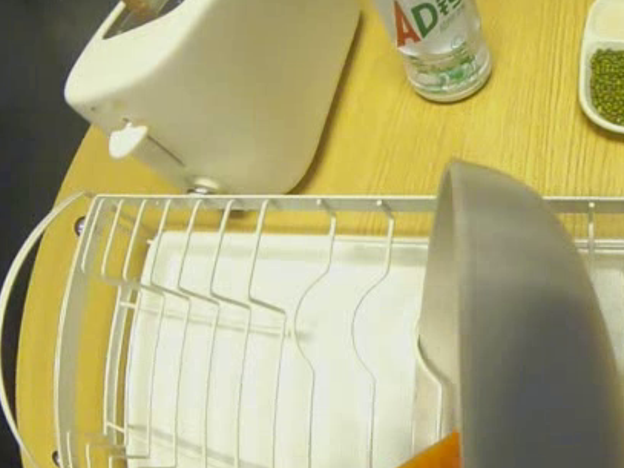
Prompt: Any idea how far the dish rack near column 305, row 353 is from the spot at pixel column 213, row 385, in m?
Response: roughly 0.082 m

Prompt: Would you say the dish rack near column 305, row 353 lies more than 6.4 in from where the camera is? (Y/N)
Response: Y

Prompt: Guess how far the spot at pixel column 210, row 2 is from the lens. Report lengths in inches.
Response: Approximately 9.9 in.

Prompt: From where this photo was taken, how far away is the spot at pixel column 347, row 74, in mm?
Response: Somewhere near 404 mm.

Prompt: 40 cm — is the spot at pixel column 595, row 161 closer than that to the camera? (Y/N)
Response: Y

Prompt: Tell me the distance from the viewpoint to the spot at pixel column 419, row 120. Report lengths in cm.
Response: About 35.1 cm.

